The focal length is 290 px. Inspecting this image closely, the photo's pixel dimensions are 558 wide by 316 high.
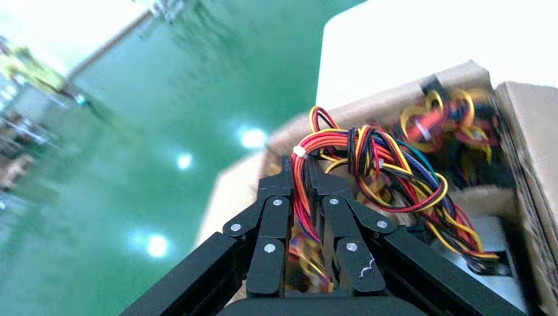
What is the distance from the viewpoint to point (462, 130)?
0.725ft

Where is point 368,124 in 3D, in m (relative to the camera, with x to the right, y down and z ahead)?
(0.099, -0.041, 0.321)

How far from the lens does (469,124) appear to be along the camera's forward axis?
0.22 metres

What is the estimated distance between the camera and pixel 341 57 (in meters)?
0.80

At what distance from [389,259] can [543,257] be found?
0.544 ft

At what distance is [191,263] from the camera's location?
0.290ft

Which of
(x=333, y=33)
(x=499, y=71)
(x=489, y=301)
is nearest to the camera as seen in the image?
(x=489, y=301)

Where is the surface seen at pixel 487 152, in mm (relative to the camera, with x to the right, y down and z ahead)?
(178, -7, 243)

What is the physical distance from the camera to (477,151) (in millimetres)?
269

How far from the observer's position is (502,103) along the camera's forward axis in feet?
0.80

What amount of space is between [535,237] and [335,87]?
59.6 cm

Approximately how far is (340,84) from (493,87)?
492 millimetres

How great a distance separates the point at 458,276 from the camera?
8.1cm

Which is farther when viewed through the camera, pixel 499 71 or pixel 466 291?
pixel 499 71

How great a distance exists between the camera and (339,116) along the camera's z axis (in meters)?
0.34

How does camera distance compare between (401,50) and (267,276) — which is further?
(401,50)

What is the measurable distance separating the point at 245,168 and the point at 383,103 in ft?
0.66

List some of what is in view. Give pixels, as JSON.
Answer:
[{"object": "power supply", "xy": [490, 245]}]
